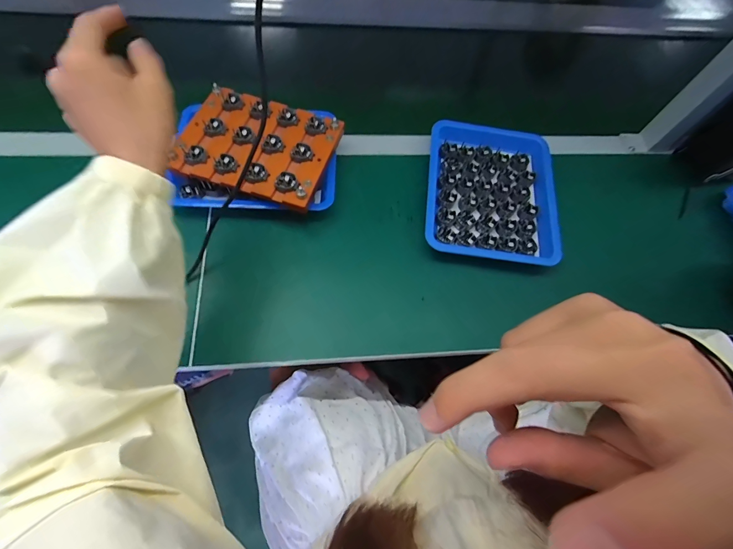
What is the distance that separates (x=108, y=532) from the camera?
0.597 feet

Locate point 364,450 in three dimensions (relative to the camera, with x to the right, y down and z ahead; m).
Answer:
(-0.003, 0.237, 0.464)

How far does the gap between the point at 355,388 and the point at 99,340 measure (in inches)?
14.10

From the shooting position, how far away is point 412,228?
0.471 metres

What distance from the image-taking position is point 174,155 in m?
0.424

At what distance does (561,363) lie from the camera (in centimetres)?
11.6

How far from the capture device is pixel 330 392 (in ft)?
1.707

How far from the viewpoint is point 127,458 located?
0.757 ft

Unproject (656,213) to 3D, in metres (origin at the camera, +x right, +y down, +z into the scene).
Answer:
(0.503, -0.105, 0.596)

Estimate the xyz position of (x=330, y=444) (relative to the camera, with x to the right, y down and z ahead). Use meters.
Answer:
(-0.049, 0.231, 0.468)

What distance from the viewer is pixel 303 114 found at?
465 millimetres

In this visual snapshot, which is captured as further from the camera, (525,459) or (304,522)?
(304,522)

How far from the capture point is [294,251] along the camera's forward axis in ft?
1.545

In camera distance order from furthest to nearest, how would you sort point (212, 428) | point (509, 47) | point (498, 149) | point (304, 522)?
point (509, 47) > point (212, 428) > point (498, 149) > point (304, 522)

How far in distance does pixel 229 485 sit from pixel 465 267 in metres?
0.866

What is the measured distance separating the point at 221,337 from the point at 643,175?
2.306 ft

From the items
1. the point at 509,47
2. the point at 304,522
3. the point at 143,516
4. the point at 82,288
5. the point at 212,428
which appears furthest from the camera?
the point at 509,47

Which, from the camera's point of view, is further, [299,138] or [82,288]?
[299,138]

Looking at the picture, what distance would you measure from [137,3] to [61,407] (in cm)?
140.2

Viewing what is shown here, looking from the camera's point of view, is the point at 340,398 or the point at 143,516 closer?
the point at 143,516

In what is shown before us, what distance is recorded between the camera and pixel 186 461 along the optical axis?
266mm

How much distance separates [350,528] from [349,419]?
277mm

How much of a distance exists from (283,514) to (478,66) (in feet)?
4.395
